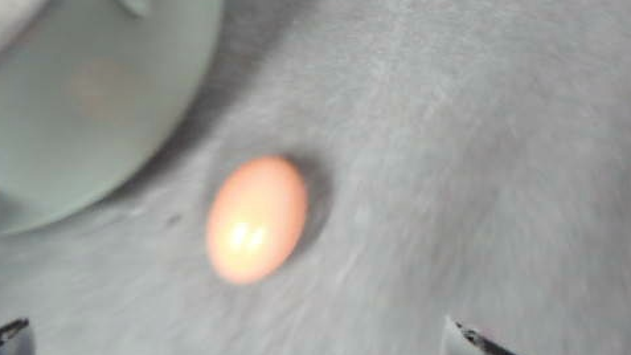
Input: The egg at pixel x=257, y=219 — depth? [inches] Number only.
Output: 10.3
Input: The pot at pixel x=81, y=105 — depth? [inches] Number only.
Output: 9.0
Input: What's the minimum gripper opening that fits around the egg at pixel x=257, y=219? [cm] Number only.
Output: 4.3
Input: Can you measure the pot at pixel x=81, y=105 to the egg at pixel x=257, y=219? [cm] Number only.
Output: 8.7
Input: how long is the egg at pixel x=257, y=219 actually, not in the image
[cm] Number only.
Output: 6.2
